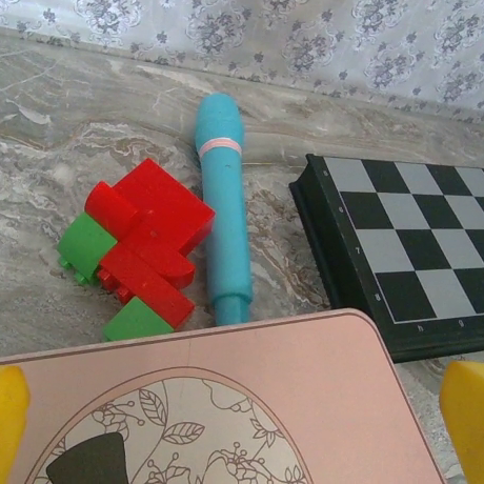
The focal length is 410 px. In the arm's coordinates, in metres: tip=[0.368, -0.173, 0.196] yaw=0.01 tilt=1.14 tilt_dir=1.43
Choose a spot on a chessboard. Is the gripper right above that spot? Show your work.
Chessboard: at (439, 249)
Spot straight below the gripper: (160, 458)
Offset right in the image ≈ 0.225 m
Offset up in the image ≈ 0.176 m
Image right, in the arm's axes = (cos(yaw), sin(yaw)) = (cos(0.01), sin(0.01)) = (1.000, 0.010)
Image up, in the arm's axes = (-sin(yaw), cos(yaw)) = (-0.010, 1.000)
Move = offset right * image right + offset up * image up = 0.225 * (1.000, 0.010) + 0.176 * (-0.010, 1.000) = (0.223, 0.178) m
Goal = tip + move = (0.368, -0.173) + (0.223, 0.178) = (0.591, 0.005) m
Distance to move = sqrt(0.223^2 + 0.178^2) = 0.285 m
Lined up (within 0.02 m)? 0.285 >= 0.02, so no
